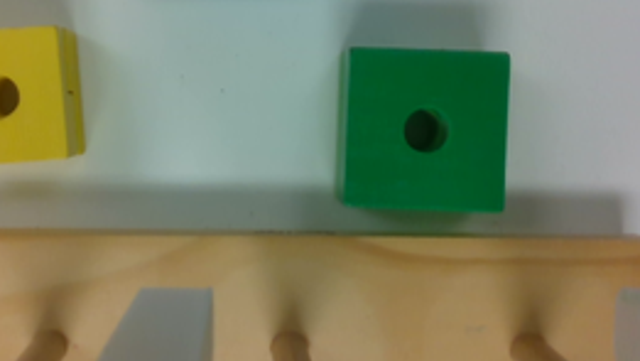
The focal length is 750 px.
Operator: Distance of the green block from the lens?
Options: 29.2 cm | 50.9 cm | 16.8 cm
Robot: 29.2 cm
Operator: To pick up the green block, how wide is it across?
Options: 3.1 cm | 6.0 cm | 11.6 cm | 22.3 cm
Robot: 6.0 cm
